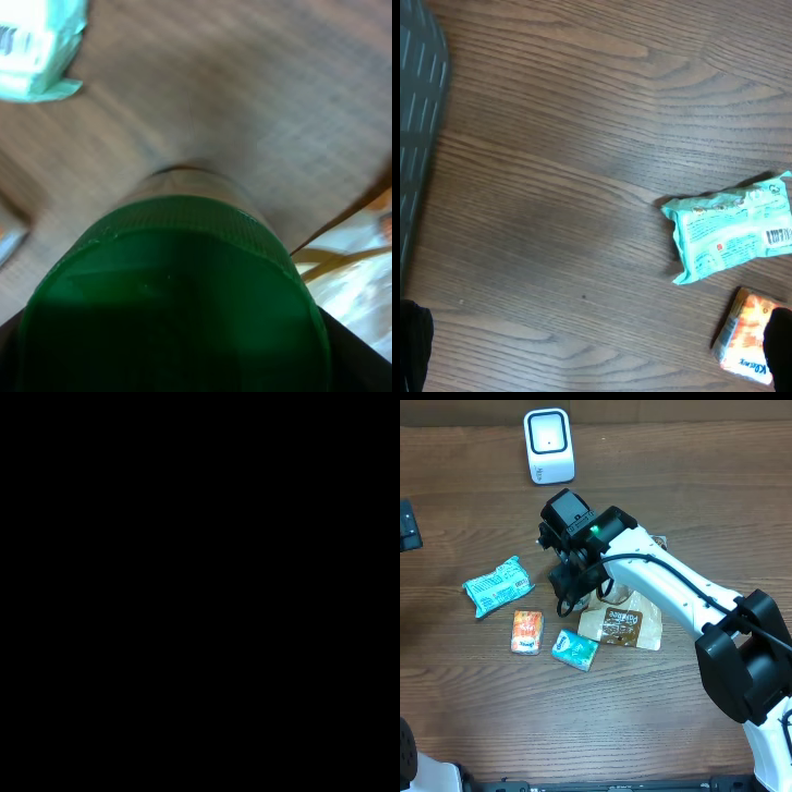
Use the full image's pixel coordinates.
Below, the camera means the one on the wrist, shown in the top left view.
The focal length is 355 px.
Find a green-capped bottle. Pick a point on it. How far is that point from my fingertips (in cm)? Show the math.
Where the fingertips would meet: at (183, 324), depth ~ 9.5 cm
Green-capped bottle: at (166, 294), depth ~ 6.5 cm
Forward = object depth - fingertip depth = 6.5 - 9.5 = -3.0 cm
Right of the fingertips ~ -0.3 cm
Down from the fingertips ~ -1.6 cm
Straight-line distance = sqrt(forward**2 + right**2 + down**2) = sqrt((-3.0)**2 + (-0.3)**2 + (-1.6)**2) = 3.4 cm
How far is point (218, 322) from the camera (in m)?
0.066
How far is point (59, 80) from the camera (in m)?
0.140
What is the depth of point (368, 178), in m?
0.142
